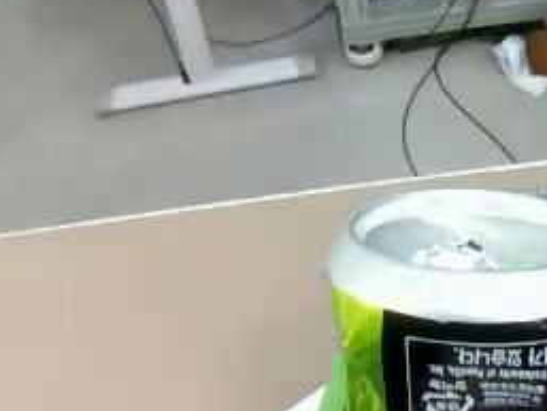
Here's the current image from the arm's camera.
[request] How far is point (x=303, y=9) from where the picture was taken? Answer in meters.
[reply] Around 1.793 m.
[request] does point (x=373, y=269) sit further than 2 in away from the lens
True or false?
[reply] True
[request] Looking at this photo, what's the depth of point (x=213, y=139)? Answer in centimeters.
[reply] 163.1 cm from the camera.
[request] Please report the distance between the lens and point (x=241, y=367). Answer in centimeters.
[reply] I'd say 42.7 cm.
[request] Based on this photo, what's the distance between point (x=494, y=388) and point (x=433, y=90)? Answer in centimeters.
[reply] About 153.5 cm.
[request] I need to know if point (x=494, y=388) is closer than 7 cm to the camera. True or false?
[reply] False
